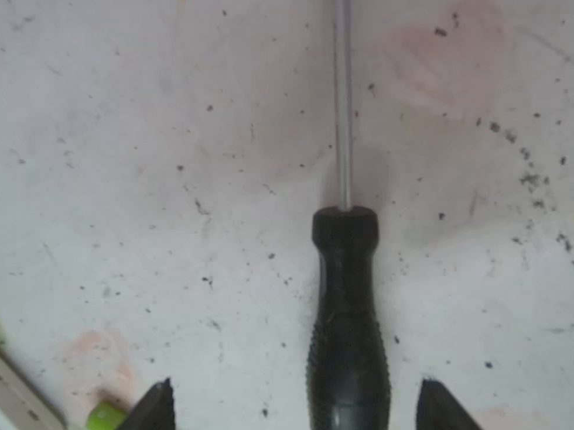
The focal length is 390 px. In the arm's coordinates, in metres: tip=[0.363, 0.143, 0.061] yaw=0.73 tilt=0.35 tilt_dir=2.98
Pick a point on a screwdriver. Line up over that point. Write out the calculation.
Screwdriver: pixel (348, 370)
Going straight down, the gripper lands at: (313, 333)
Error right in the image ≈ 0.012 m
Error up in the image ≈ -0.007 m
Image right, in the arm's axes = (cos(yaw), sin(yaw)) = (cos(0.73), sin(0.73)) = (0.745, 0.667)
Image up, in the arm's axes = (-sin(yaw), cos(yaw)) = (-0.667, 0.745)
Move = error right × image right + error up × image up = 0.012 × (0.745, 0.667) + (-0.007) × (-0.667, 0.745) = (0.014, 0.003) m
Goal = tip + move = (0.363, 0.143) + (0.014, 0.003) = (0.377, 0.146) m
Distance to move = √(0.014² + 0.003²) = 0.014 m
Already lined up (within 0.02 m)? 0.014 < 0.02, so yes
